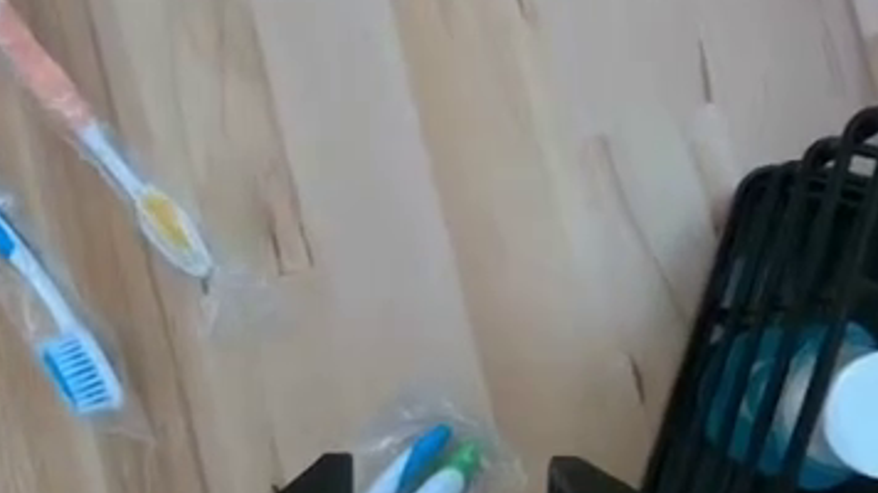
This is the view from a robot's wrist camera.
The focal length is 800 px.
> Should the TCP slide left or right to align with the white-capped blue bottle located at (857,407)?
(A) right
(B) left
(A) right
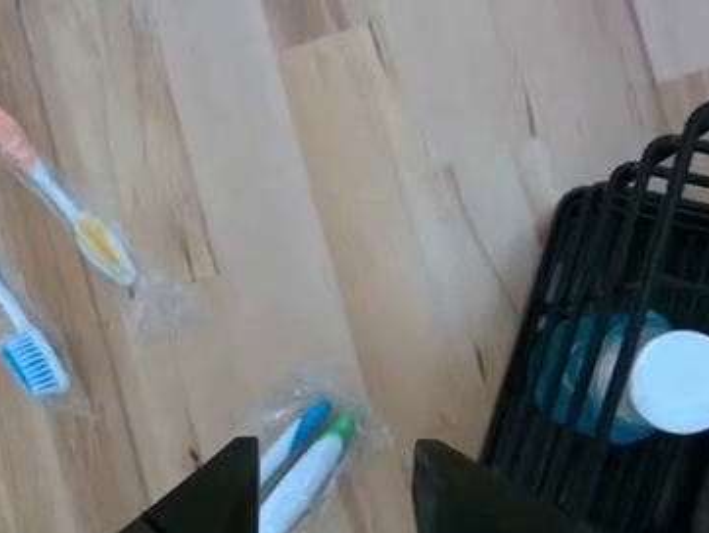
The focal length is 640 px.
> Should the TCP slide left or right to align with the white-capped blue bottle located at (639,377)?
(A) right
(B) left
(A) right
